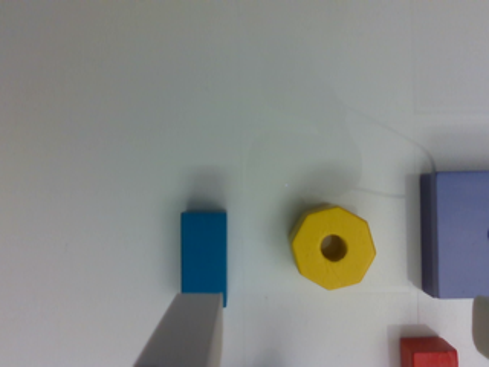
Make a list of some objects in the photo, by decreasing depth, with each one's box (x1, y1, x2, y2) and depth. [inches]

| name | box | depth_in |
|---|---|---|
| yellow heptagonal block | [290, 206, 376, 291] | 12.2 |
| blue rectangular block | [180, 211, 228, 307] | 11.7 |
| red block | [400, 336, 458, 367] | 11.6 |
| purple block | [420, 171, 489, 298] | 11.5 |

